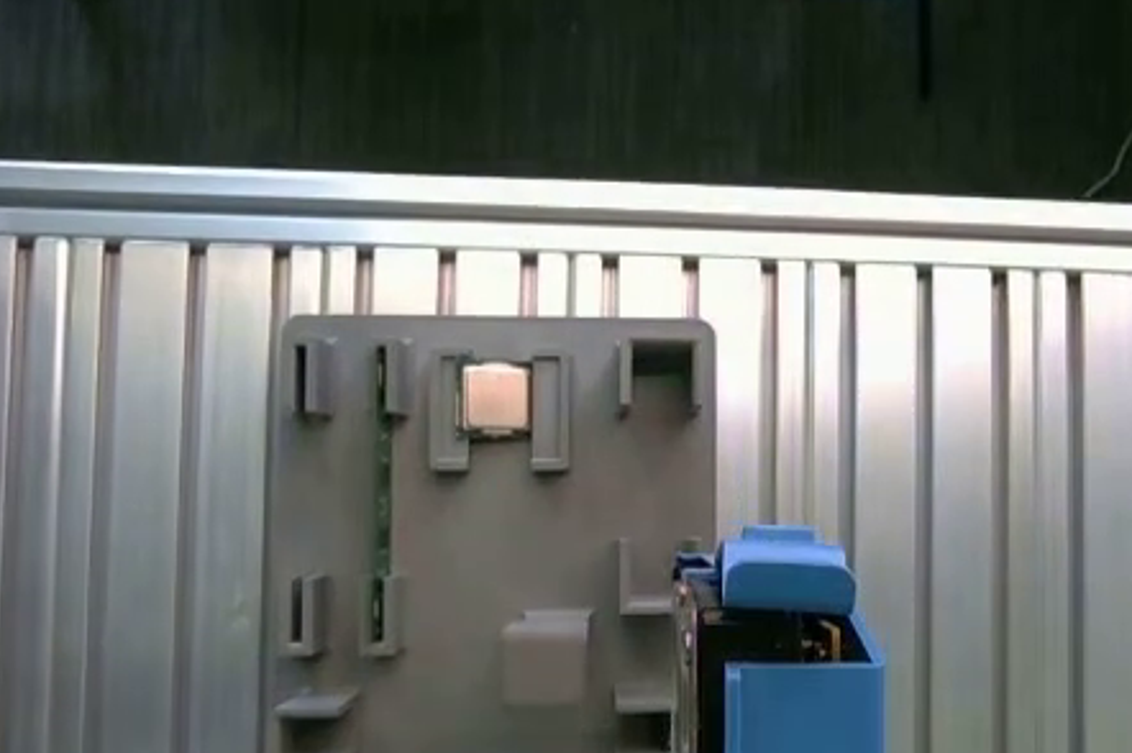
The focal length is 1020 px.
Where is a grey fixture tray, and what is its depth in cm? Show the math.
Pixel: (487, 482)
Endpoints: (270, 546), (682, 546)
Size in the image = 682 - 270 = 412 px
True size ≈ 19.3 cm
Distance = focal length × true size / size in the image = 1020 × 19.3 / 412 = 47.8 cm
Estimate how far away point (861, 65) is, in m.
1.35
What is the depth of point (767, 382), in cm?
50.4
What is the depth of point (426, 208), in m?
0.49
